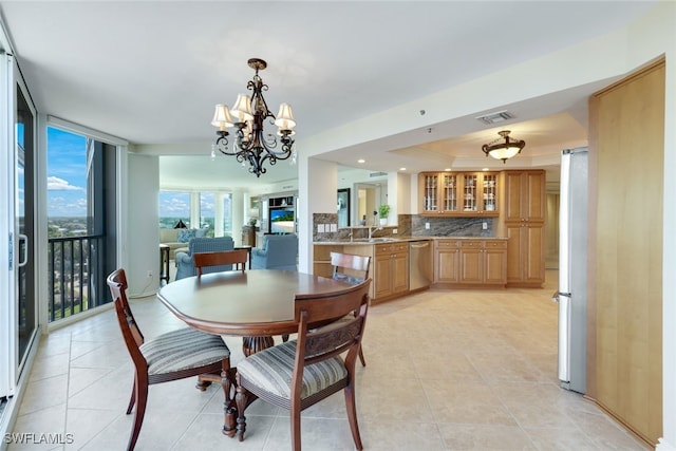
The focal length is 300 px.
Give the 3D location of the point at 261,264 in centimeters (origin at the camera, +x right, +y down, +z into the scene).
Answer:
(-145, 74, 570)

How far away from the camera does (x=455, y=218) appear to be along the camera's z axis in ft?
19.5

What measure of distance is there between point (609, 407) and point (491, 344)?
43.2 inches

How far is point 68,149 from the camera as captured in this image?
3.59 m

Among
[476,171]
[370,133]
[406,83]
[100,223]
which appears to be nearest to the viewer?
[406,83]

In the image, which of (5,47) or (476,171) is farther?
(476,171)

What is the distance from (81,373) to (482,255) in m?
5.50

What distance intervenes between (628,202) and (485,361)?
1.63 metres

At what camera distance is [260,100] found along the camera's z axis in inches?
86.4

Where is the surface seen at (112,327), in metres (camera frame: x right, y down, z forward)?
(-2.54, 1.16, 3.40)

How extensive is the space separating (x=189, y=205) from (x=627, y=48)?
11.8 meters

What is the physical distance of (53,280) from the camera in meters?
3.53

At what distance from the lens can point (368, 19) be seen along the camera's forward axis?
1.74 meters

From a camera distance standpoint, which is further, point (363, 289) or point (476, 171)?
point (476, 171)

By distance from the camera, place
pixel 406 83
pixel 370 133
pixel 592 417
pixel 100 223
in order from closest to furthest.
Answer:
pixel 592 417 → pixel 406 83 → pixel 370 133 → pixel 100 223

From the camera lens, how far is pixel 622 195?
1.84 meters

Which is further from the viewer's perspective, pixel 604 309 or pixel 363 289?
pixel 604 309

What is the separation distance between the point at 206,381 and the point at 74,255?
2.95m

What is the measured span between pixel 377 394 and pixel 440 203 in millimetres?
4271

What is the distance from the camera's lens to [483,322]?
363 cm

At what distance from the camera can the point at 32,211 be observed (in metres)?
2.92

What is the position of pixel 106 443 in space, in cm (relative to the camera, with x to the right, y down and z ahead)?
(-127, 119, 164)

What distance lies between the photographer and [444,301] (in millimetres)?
4605
